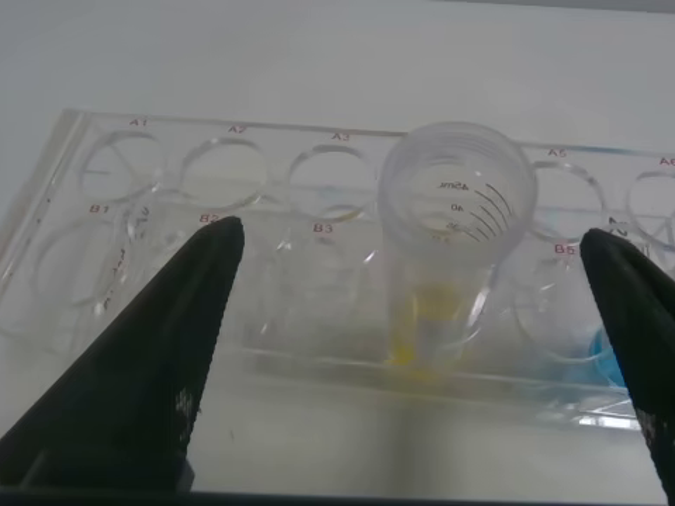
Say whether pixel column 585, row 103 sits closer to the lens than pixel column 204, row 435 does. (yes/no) No.
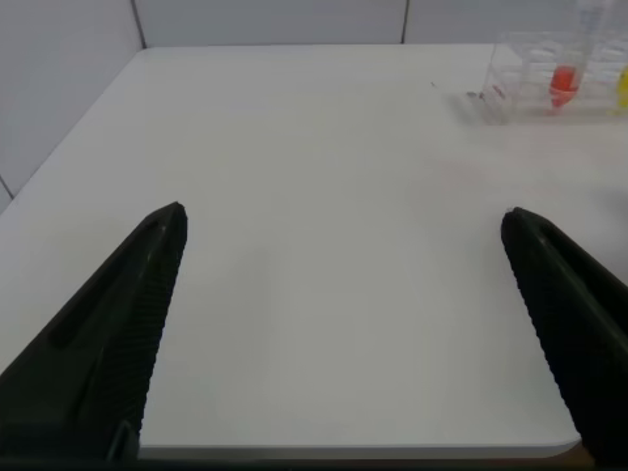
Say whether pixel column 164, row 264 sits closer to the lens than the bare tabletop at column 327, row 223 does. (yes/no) Yes.
